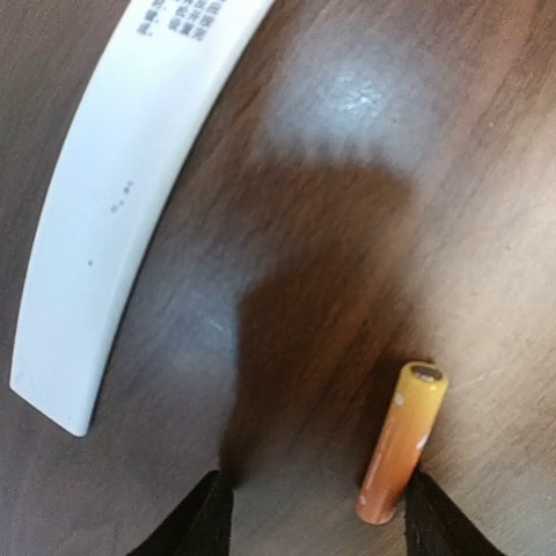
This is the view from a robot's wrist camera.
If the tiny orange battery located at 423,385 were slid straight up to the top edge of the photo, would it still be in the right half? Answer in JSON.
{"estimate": "yes"}

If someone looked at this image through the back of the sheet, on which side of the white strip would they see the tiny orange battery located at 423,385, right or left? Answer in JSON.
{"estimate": "left"}

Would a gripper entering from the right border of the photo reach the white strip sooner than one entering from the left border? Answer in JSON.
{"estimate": "no"}

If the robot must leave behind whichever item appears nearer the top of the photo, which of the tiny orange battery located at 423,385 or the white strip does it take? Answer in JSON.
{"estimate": "the tiny orange battery"}

